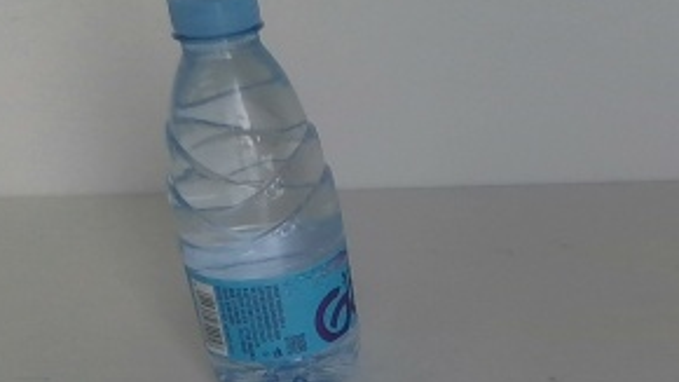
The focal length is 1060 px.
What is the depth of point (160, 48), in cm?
61.8
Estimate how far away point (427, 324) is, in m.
0.505
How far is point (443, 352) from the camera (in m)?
0.478
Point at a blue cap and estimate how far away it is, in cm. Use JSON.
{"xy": [214, 5], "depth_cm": 36.4}
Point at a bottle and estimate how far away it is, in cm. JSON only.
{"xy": [254, 202], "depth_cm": 38.7}
